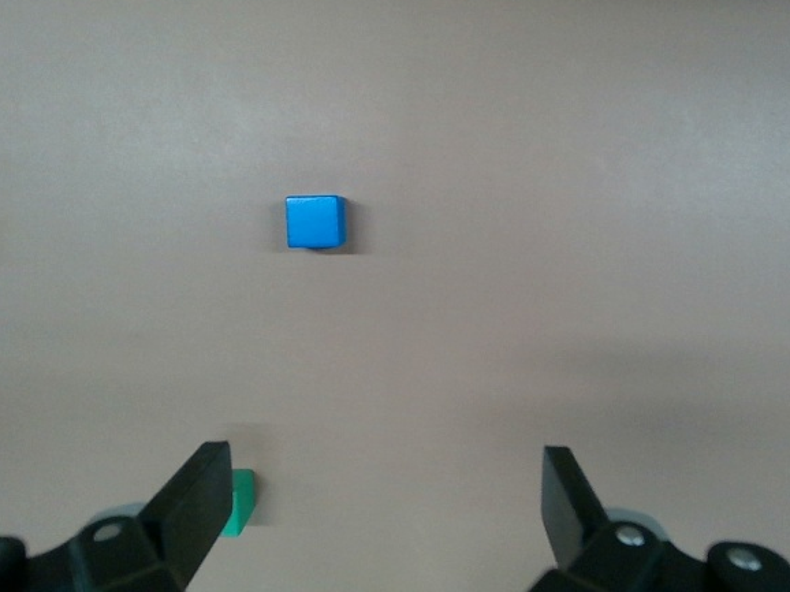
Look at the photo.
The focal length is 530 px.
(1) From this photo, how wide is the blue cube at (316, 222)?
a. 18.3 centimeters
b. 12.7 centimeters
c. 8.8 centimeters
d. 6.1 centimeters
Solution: d. 6.1 centimeters
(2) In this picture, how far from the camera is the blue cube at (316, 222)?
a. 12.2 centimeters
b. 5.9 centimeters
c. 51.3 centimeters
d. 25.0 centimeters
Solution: c. 51.3 centimeters
